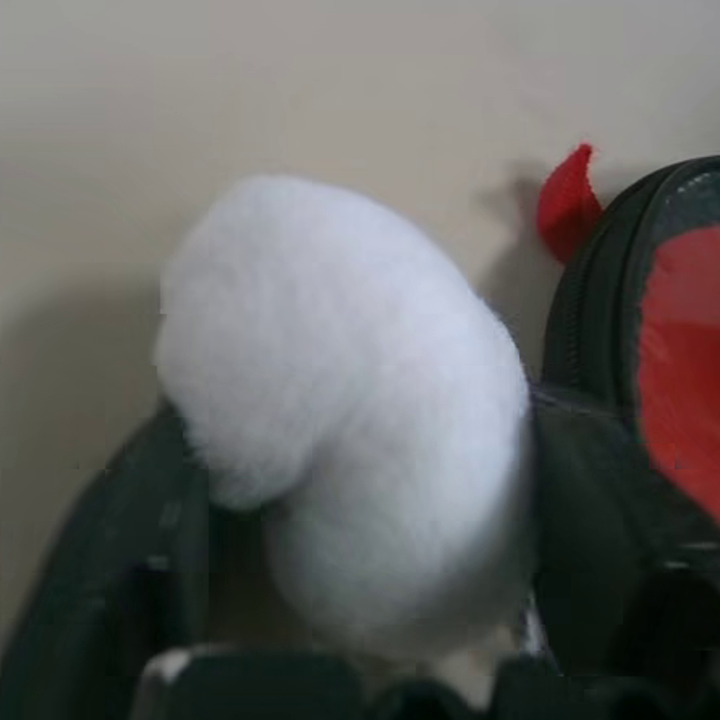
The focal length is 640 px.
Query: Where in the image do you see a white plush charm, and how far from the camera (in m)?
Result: (345, 423), 0.074 meters
